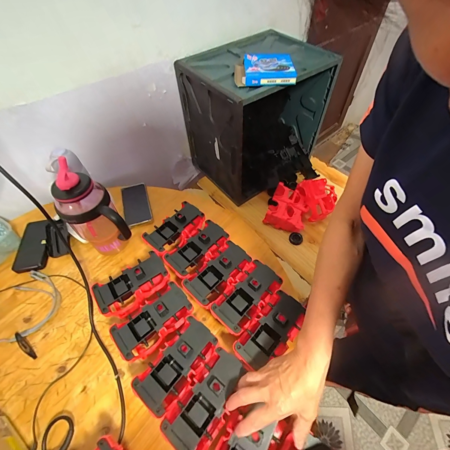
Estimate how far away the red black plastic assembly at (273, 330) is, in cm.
46.3
